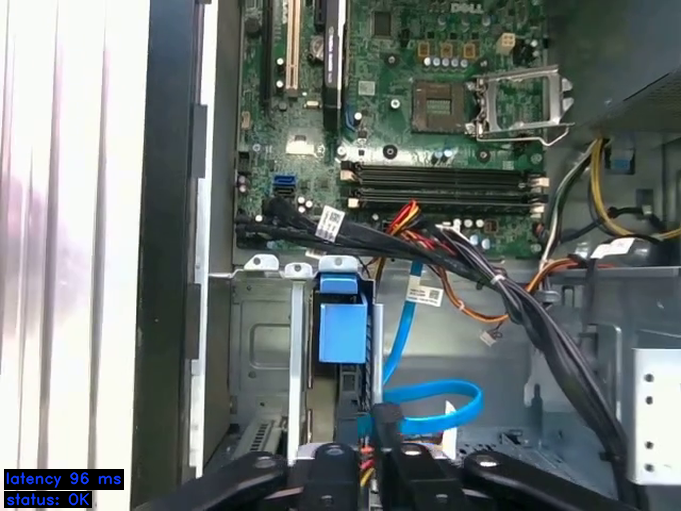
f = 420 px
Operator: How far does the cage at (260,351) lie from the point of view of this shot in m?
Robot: About 0.342 m
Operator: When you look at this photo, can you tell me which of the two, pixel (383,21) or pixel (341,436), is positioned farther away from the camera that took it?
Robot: Pixel (383,21)
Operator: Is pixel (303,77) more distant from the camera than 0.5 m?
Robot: Nope
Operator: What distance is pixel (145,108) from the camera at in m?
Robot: About 0.173 m
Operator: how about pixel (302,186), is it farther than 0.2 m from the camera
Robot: Yep
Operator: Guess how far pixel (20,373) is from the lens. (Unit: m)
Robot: About 0.340 m
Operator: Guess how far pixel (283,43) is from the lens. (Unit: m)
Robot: About 0.331 m
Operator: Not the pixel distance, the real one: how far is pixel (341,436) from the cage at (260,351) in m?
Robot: About 0.162 m
